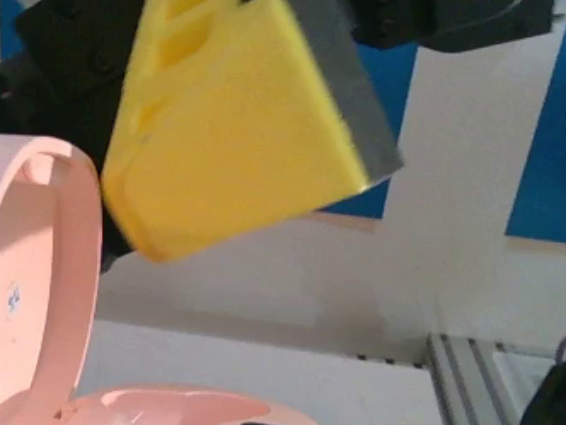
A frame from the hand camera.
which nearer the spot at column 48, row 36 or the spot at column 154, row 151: The spot at column 154, row 151.
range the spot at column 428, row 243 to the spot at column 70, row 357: 66.1 centimeters.
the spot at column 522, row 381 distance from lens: 70.1 centimeters.
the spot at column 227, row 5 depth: 10.0 centimeters.
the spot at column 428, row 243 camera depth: 73.6 centimeters.
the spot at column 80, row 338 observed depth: 10.3 centimeters.
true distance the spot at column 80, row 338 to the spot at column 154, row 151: 3.5 centimeters.
